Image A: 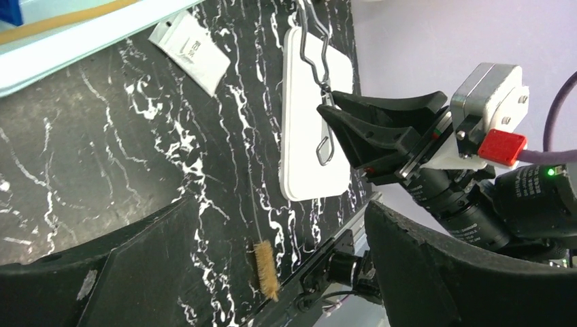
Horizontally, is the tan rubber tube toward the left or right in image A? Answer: left
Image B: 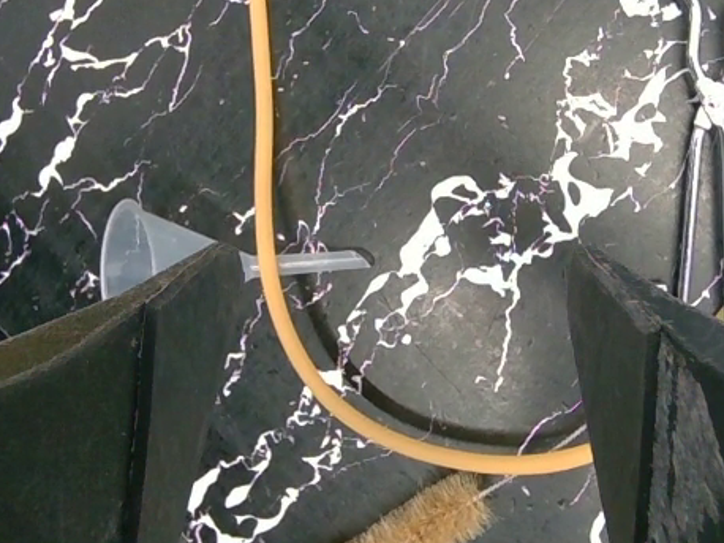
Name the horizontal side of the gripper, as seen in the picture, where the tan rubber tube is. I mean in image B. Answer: right
